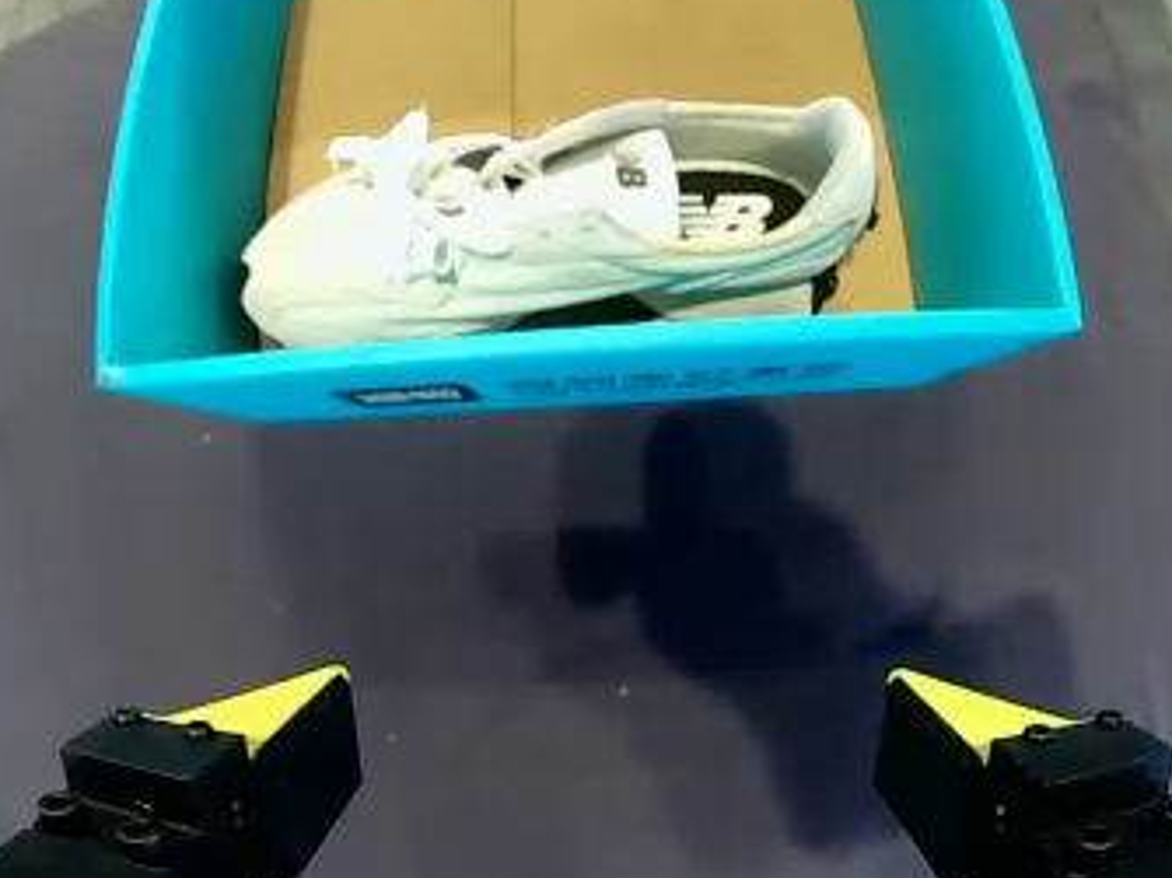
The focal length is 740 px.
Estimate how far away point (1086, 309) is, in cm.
38.2
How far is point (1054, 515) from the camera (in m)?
0.370
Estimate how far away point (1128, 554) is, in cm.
37.0
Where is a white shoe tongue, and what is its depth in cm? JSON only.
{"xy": [624, 183], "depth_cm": 27.8}
